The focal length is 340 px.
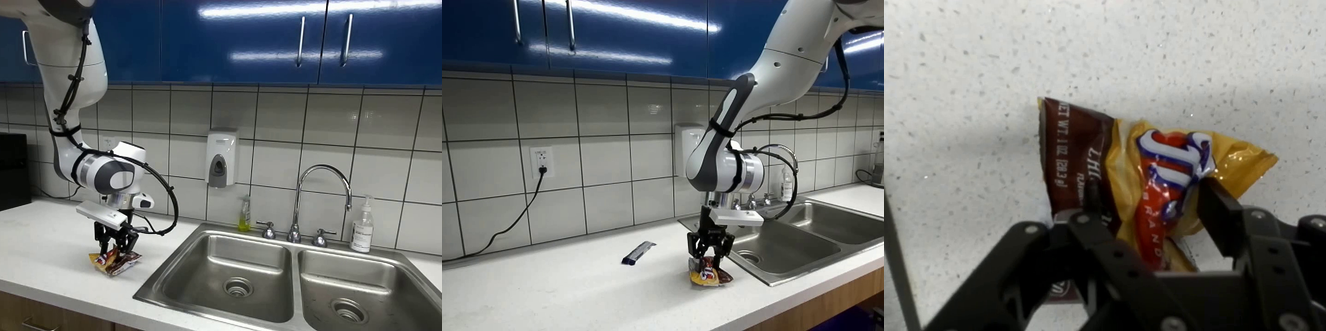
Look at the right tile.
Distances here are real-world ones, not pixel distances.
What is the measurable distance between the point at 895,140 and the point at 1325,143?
0.862 ft

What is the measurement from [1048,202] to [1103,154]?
2.25 inches

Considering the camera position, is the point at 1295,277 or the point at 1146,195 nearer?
the point at 1295,277

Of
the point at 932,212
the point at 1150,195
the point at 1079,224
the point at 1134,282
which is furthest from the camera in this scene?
the point at 932,212

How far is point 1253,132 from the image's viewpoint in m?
0.216

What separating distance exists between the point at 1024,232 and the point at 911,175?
9.5 centimetres

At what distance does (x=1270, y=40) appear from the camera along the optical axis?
0.200 metres

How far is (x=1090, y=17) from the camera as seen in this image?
170 millimetres

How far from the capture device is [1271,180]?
0.759ft

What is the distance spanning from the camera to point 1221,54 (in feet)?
0.639

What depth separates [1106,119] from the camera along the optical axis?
0.529ft

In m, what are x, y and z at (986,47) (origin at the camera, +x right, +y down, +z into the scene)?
(-0.058, -0.058, 0.162)

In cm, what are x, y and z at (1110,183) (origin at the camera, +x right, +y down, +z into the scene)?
(0.3, 0.8, 15.4)

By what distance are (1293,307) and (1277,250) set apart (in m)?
0.023

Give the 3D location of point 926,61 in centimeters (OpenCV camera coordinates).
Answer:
(-8.6, -5.0, 15.7)

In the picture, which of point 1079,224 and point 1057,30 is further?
point 1057,30

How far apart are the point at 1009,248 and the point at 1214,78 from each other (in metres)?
0.153

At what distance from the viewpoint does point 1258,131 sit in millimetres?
217

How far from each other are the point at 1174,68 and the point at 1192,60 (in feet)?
0.037

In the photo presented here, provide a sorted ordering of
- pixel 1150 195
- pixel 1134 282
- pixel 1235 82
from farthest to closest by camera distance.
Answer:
pixel 1235 82 → pixel 1150 195 → pixel 1134 282

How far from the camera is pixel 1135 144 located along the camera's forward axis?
15.6cm

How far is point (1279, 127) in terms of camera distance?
22.0cm
